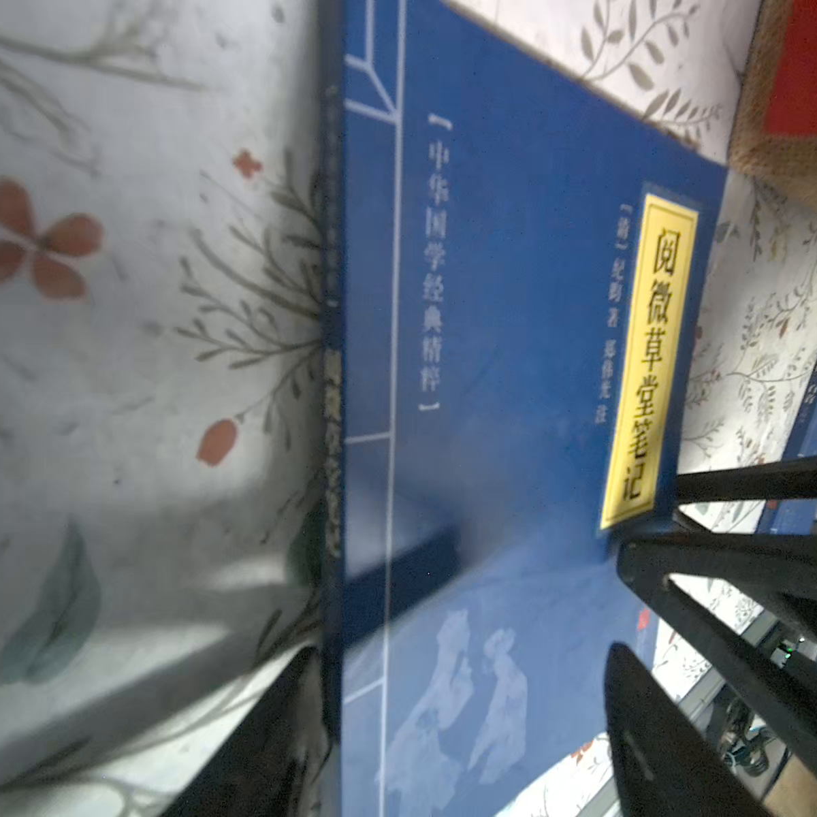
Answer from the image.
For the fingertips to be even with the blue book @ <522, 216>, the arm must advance 3.9 cm.
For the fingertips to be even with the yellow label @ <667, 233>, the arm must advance 7.3 cm.
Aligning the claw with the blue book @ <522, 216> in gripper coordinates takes 1.3 cm to the right and 7.8 cm up.
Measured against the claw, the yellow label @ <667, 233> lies right.
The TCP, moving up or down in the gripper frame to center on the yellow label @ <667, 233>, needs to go 7.1 cm up.
